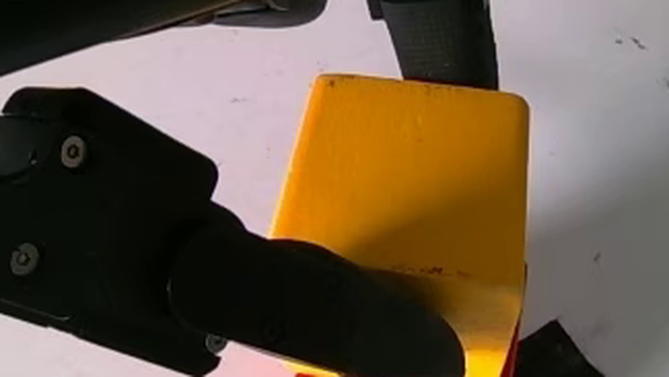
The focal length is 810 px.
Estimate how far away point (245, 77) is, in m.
0.304
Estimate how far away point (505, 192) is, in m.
0.145
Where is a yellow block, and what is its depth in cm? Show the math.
Position in the image: (404, 182)
Endpoints: (275, 223), (522, 252)
Size in pixels = sqrt((522 - 275)^2 + (252 - 223)^2) = 249 px
Real size ≈ 4.4 cm
Depth = focal length * real size / size in pixels = 810 * 4.4 / 249 = 14.3 cm
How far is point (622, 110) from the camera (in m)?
0.281
